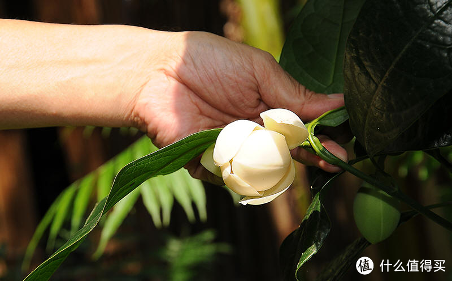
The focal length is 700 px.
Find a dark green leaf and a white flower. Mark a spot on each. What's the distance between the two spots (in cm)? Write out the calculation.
Dark green leaf: pixel (159, 164), depth ≈ 46.5 cm
White flower: pixel (257, 156), depth ≈ 45.6 cm
Offset in the image plane ≈ 6.5 cm
Depth offset = 46.5 - 45.6 = 0.9 cm
Distance = √(offset in the image plane² + depth offset²) = √(6.5² + 0.9²) = 6.6 cm
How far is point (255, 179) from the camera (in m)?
0.461
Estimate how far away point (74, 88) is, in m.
0.636
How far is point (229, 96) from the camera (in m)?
0.643
